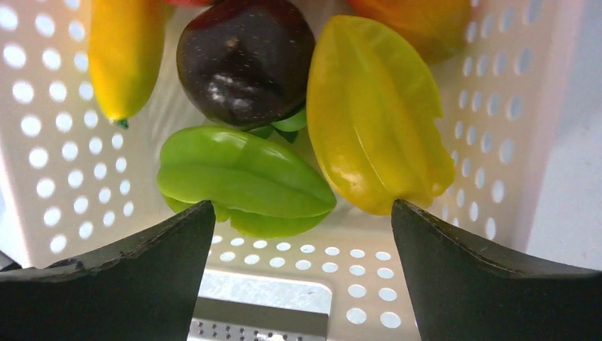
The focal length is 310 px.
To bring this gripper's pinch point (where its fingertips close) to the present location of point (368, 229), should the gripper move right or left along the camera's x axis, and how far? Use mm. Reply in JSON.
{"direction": "right", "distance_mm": 40}

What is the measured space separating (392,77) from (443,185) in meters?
0.052

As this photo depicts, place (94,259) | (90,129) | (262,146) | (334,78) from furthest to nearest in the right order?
(90,129) → (262,146) → (334,78) → (94,259)

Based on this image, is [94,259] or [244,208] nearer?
[94,259]

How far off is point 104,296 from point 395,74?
0.122 m

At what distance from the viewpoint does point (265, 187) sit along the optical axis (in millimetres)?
152

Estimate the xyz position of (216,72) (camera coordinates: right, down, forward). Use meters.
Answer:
(-0.038, -0.044, 0.135)

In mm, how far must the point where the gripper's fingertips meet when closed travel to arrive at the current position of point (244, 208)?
29

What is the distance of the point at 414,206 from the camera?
12.8cm

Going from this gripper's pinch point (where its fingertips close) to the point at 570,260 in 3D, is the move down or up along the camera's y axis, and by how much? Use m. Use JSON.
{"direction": "down", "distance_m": 0.034}

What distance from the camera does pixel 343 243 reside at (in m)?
0.181

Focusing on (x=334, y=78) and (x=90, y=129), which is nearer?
(x=334, y=78)

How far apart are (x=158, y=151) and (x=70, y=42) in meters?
0.077

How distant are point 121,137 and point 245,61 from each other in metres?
0.111

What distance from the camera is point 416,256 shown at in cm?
11.8

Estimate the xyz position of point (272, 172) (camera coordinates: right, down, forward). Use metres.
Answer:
(-0.015, 0.000, 0.152)

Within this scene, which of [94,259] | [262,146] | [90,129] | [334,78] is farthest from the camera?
[90,129]

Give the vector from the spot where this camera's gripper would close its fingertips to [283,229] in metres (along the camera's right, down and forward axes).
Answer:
(-0.010, 0.013, 0.012)

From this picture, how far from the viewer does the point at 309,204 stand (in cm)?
15.5

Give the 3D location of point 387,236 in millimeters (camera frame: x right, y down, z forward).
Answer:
(51, 40, 186)

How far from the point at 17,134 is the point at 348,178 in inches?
5.96

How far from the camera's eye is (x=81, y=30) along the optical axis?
0.160m

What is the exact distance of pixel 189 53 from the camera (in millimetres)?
137

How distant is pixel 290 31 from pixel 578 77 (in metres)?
0.145

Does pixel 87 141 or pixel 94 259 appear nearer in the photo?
pixel 94 259

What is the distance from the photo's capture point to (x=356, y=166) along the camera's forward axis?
13.2 cm

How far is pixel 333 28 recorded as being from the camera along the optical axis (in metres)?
0.127
